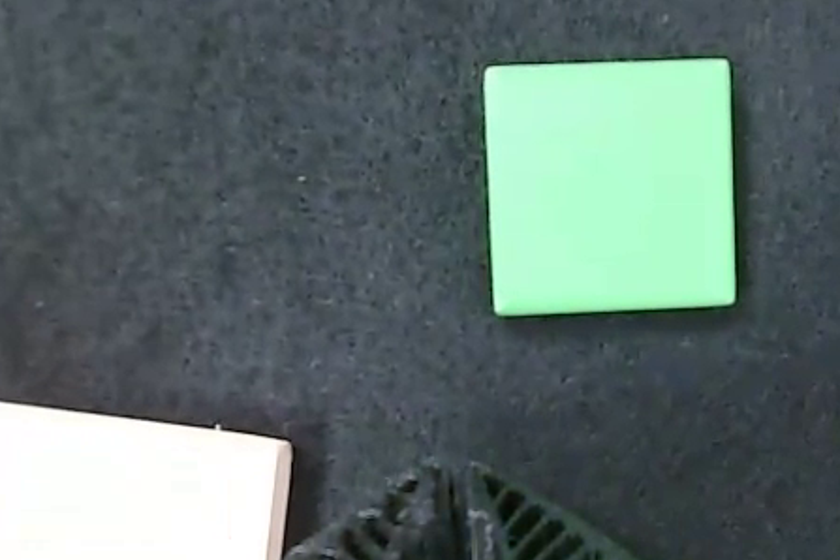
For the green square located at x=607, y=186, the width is 4 cm.
